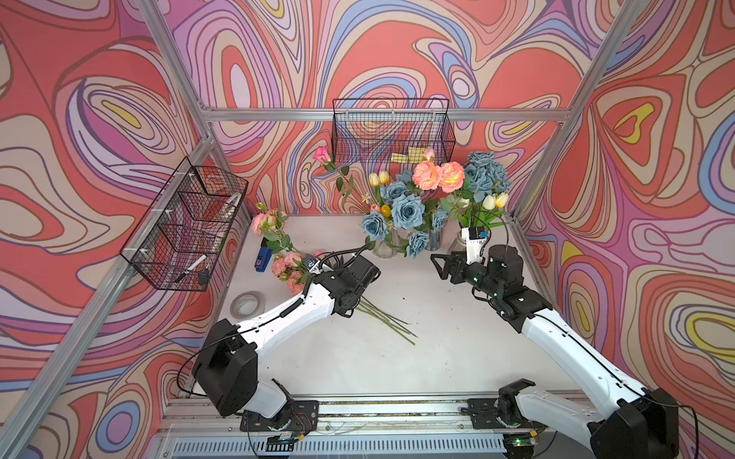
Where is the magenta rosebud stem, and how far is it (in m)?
(322, 155), 0.836 m
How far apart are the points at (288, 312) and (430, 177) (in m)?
0.460
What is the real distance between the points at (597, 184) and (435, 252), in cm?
53.9
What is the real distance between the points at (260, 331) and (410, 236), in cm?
45.6
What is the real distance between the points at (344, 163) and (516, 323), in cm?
80.2
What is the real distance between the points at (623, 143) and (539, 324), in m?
0.594
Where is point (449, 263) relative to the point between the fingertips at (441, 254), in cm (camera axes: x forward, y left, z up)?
-9.8, 0.6, -1.7
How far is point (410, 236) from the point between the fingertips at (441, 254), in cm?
10.3
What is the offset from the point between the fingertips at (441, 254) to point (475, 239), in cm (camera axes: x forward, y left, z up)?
-11.1, -5.3, 4.1
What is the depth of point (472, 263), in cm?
69.0
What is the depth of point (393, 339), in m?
0.893
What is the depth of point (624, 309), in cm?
73.7
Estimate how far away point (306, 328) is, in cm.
53.2
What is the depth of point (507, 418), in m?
0.683
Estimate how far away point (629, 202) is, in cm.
72.5
